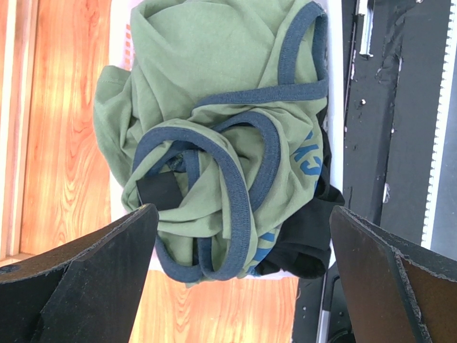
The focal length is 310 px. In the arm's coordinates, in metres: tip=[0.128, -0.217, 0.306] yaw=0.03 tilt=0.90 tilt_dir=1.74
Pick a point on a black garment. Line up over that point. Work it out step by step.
Black garment: at (305, 239)
Spot straight below the gripper: (270, 197)
Error right in the picture ≈ 0.032 m
Error up in the picture ≈ -0.043 m
Picture right, in the arm's axes = (cos(yaw), sin(yaw)) = (cos(0.03), sin(0.03)) = (1.000, 0.030)
Picture up, in the arm's axes = (-sin(yaw), cos(yaw)) = (-0.030, 1.000)
Move = error right × picture right + error up × picture up = 0.032 × (1.000, 0.030) + (-0.043) × (-0.030, 1.000) = (0.033, -0.042) m
New position = tip + move = (0.128, -0.217) + (0.033, -0.042) = (0.161, -0.259) m
Distance to move = √(0.033² + (-0.042)²) = 0.053 m
Lined up already (within 0.02 m)? 0.053 ≥ 0.02, so no
